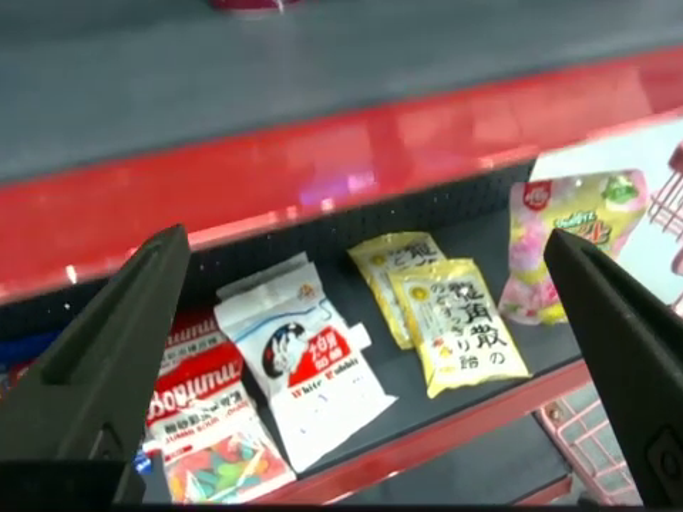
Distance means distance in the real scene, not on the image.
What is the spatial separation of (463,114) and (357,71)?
0.175ft

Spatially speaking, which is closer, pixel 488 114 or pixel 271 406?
pixel 488 114

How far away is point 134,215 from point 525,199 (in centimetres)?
46.8

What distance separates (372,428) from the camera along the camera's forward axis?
0.526 metres

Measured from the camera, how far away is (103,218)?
0.177 metres

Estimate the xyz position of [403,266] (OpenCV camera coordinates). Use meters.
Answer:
(0.088, 0.016, 0.668)

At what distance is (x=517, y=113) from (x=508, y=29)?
0.065 meters

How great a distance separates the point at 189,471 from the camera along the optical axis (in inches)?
18.62

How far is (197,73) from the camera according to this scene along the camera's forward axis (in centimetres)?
22.9

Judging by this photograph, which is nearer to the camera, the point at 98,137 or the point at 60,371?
the point at 60,371

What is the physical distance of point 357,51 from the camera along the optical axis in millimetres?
239

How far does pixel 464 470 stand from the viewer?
0.878 metres

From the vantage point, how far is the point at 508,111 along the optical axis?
0.738 feet

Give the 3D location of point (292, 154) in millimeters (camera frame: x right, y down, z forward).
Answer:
(-21, -42, 195)

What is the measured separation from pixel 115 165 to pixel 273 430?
0.416 meters

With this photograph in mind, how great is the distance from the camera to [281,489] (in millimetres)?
481

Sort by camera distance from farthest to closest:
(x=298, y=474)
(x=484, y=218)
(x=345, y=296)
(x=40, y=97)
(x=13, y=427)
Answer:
(x=484, y=218) → (x=345, y=296) → (x=298, y=474) → (x=40, y=97) → (x=13, y=427)

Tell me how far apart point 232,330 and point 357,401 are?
0.170 metres

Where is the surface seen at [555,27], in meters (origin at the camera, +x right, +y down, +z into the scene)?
(0.118, -0.126, 0.259)

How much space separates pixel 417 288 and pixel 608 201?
25.1 cm

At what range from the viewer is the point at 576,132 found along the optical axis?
0.794 ft

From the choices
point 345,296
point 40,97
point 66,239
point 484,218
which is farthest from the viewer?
point 484,218
